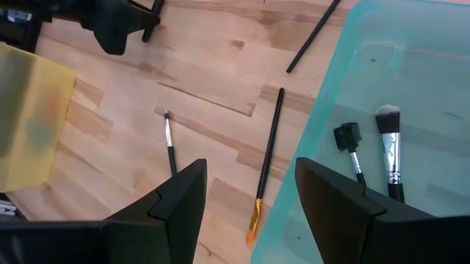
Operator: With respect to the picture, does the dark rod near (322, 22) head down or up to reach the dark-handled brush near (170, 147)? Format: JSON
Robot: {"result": "down"}
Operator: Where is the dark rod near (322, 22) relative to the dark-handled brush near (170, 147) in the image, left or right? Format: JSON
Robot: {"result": "right"}
